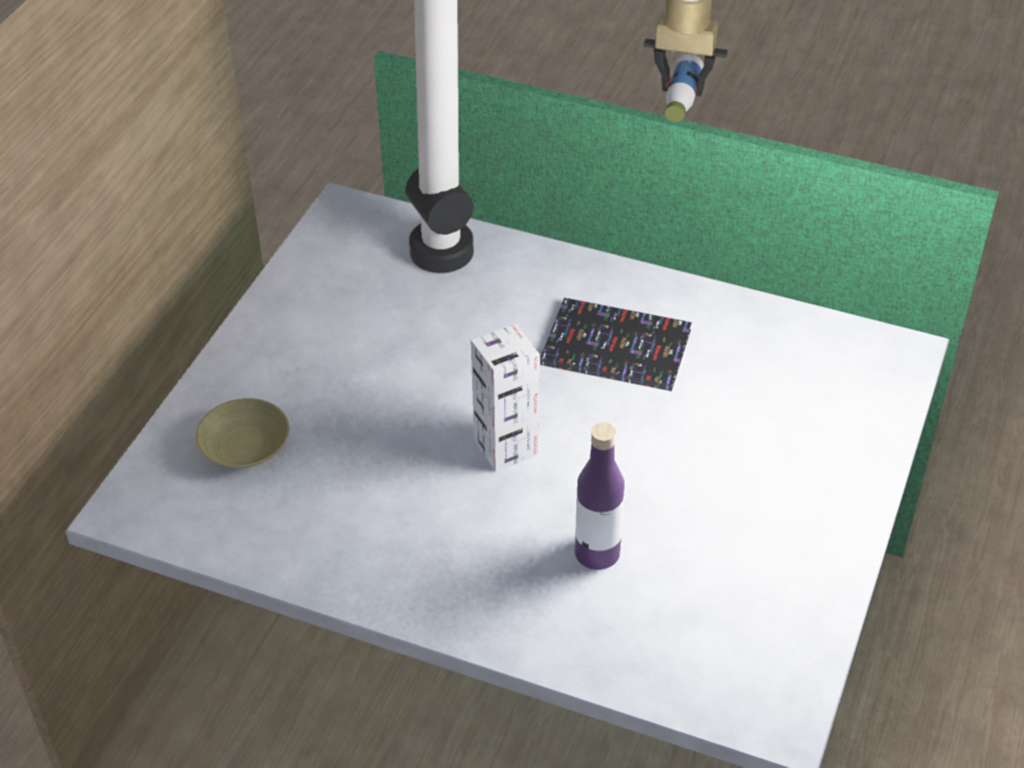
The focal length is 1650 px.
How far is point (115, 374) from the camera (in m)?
2.51
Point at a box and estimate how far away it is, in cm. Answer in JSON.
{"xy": [505, 397], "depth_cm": 215.2}
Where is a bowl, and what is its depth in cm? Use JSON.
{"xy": [242, 432], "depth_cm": 229.5}
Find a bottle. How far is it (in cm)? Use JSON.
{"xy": [683, 87], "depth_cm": 254.4}
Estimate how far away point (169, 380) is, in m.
2.69
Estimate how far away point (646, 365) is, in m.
2.37
